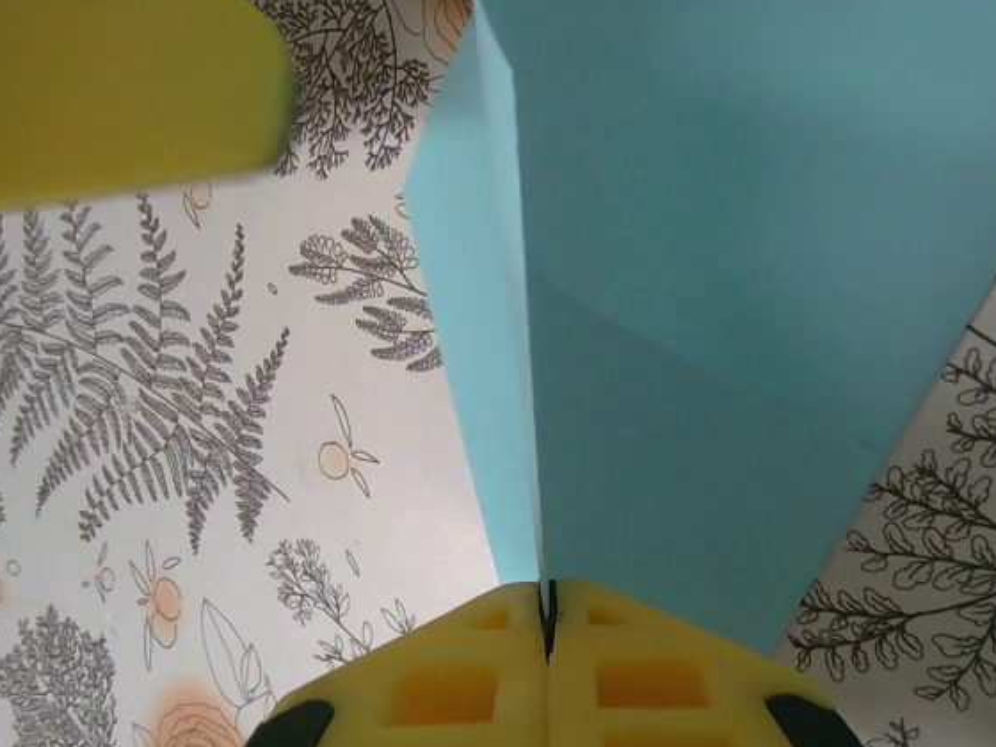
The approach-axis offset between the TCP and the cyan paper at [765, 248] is 1.3 inches.
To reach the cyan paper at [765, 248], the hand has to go right.
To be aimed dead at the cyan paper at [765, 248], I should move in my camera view up.
